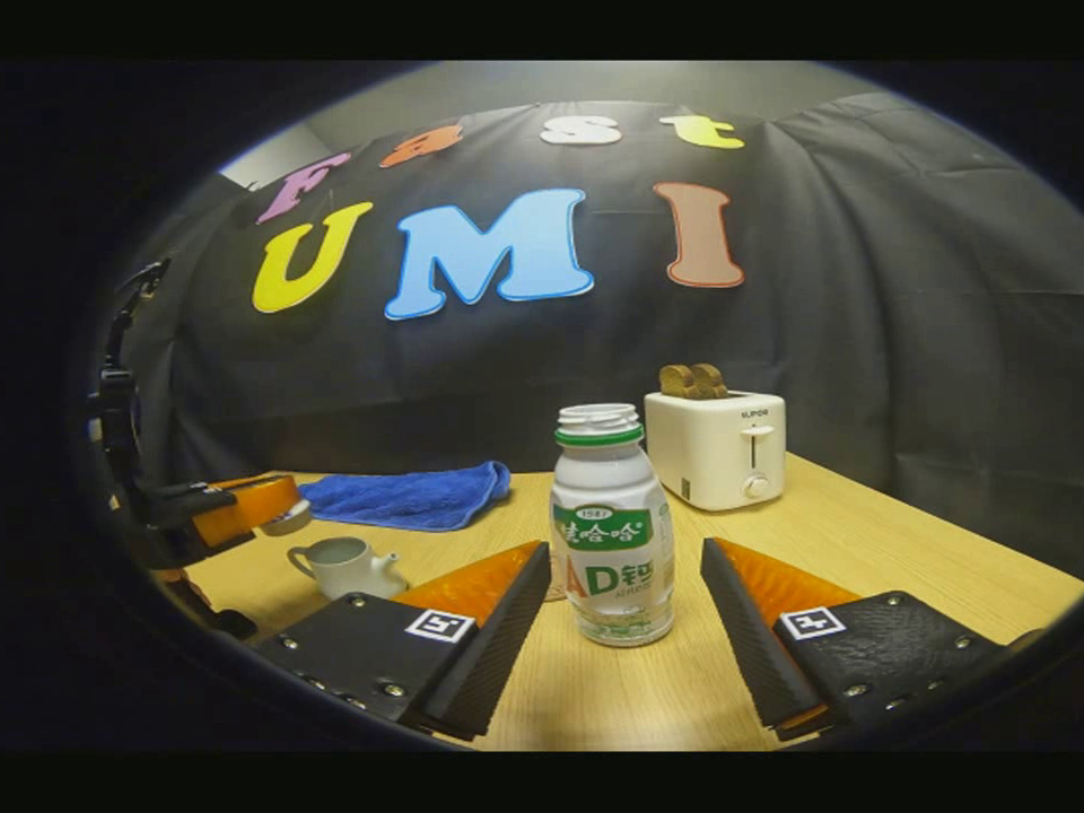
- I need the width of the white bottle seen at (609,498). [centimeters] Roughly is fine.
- around 6 cm
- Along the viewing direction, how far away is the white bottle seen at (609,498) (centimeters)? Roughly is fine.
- around 16 cm
